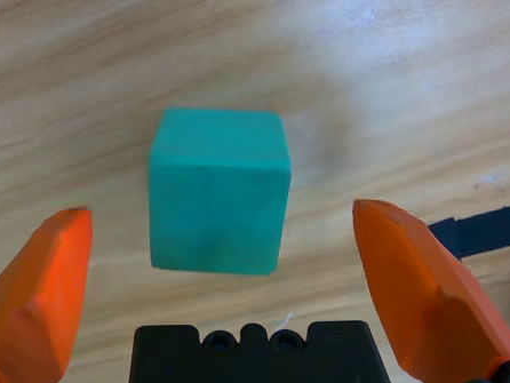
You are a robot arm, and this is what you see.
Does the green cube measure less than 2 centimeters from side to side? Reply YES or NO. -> NO
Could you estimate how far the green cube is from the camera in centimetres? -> 12.8
